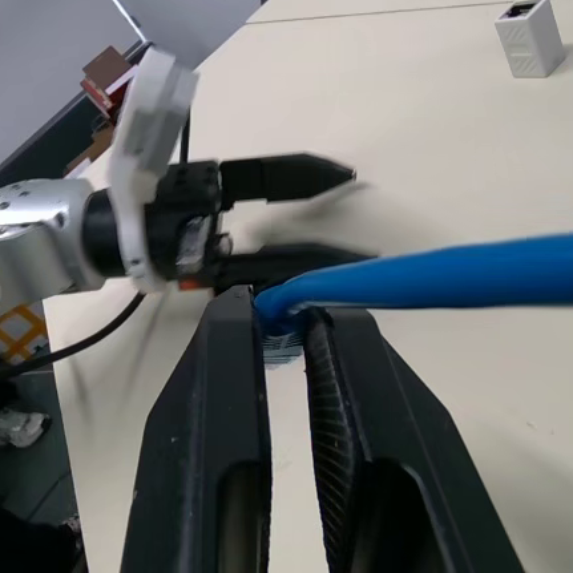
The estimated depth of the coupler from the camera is 11.0in.
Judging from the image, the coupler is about 1.8in long.
